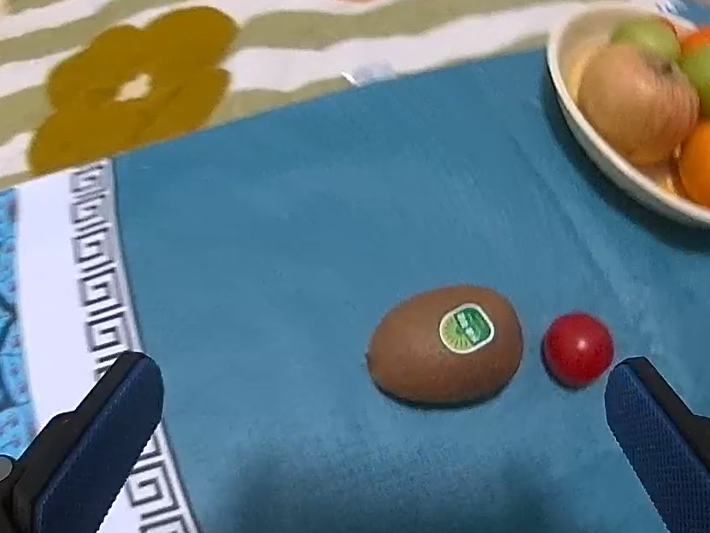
gripper aperture needed for the kiwi located at x=449, y=346? Give it in cm. 6.2 centimeters
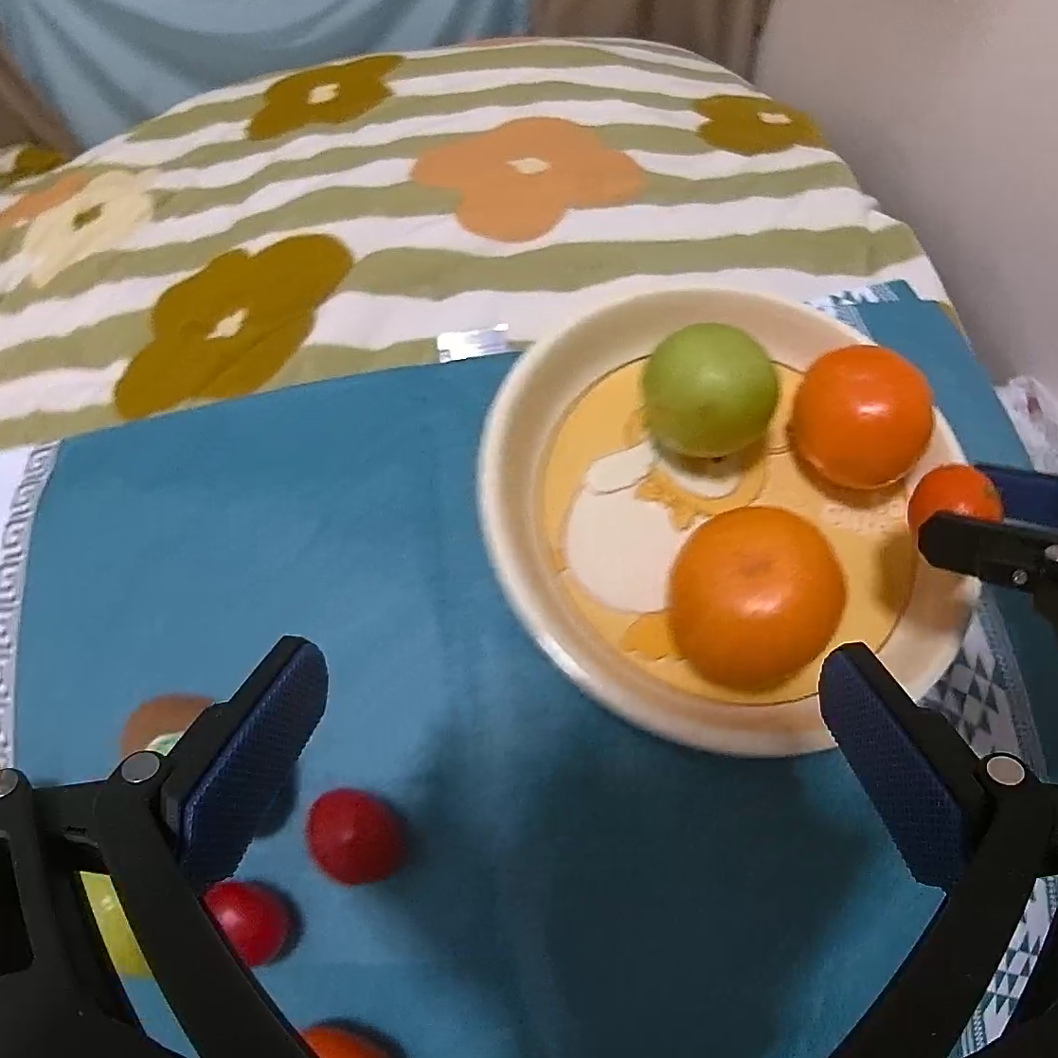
gripper aperture needed for the green apple located at x=708, y=382? Give it in cm. 5.1 centimeters
